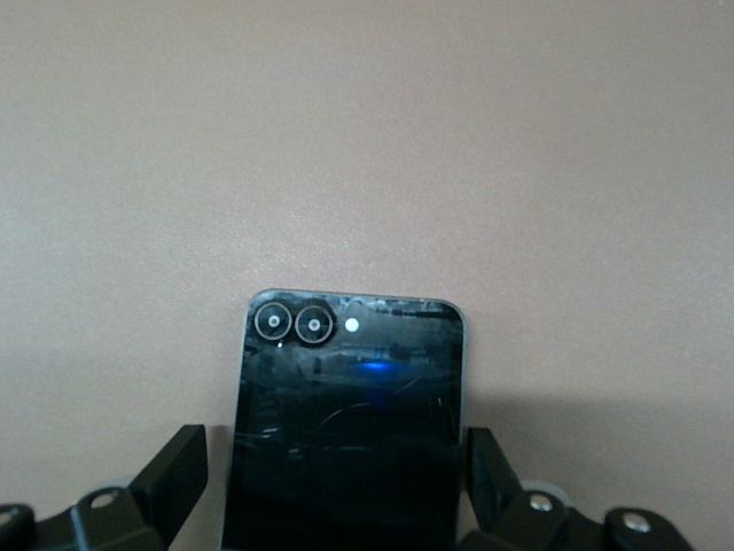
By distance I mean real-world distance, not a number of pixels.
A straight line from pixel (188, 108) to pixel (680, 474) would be 9 in long.
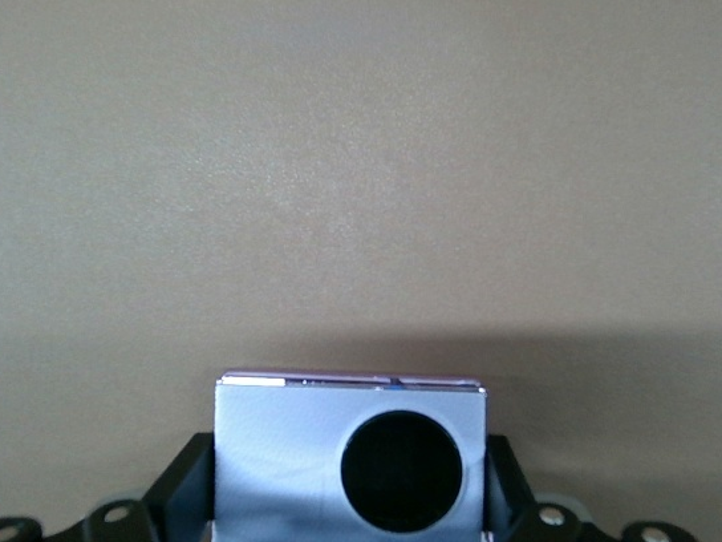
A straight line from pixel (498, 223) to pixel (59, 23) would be 6 in long.
